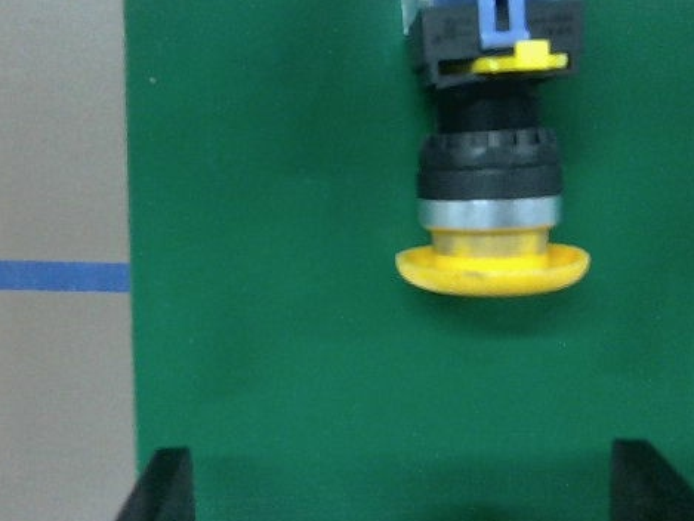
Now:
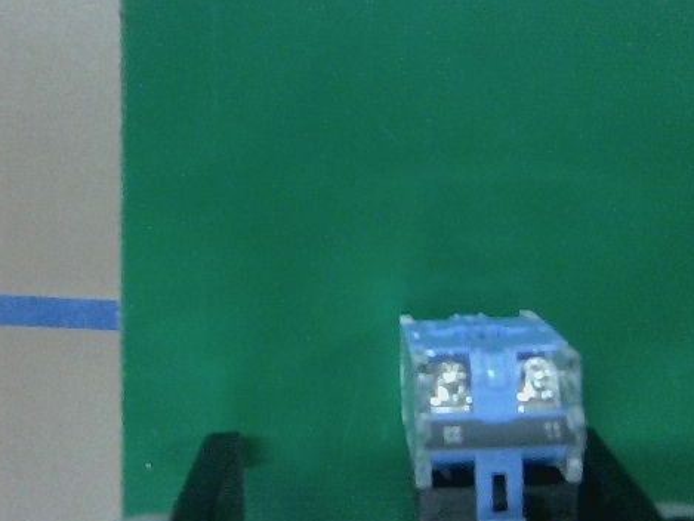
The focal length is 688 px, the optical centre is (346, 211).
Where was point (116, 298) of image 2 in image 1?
[121, 260]
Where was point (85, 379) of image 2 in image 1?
[92, 341]
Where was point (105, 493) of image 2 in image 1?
[115, 452]
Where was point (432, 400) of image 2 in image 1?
moved
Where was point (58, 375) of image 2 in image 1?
[67, 337]
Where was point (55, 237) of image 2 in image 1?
[61, 203]
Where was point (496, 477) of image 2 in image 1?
moved
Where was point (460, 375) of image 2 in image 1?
moved
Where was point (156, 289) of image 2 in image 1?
[162, 229]
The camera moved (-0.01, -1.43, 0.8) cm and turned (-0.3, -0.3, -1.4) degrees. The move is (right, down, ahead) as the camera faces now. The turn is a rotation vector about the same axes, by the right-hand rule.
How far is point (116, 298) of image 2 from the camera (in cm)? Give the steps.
Match in image 1: (121, 260)
Lens distortion: small
Without the rotation = (121, 260) rotated by (0.3, 0.3, 1.4) degrees = (124, 251)
Disparity in y = 251 - 298 = -47 px
Pixels from centre = 251 - 211 = 40 px
Depth = (focal length * move down - pixels from centre * move ahead) / disparity = (688 * (-1.43) - 40 * 0.8) / (-47) = (-983.84 - 32) / (-47) = -1015.84 / (-47) = 21.6 cm
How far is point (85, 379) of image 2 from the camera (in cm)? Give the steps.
Match in image 1: (92, 341)
Lens distortion: small
Without the rotation = (92, 341) rotated by (0.3, 0.3, 1.4) degrees = (93, 331)
Disparity in y = 331 - 379 = -48 px
Pixels from centre = 331 - 211 = 120 px
Depth = (focal length * move down - pixels from centre * move ahead) / disparity = (688 * (-1.43) - 120 * 0.8) / (-48) = (-983.84 - 96) / (-48) = -1079.84 / (-48) = 22.5 cm
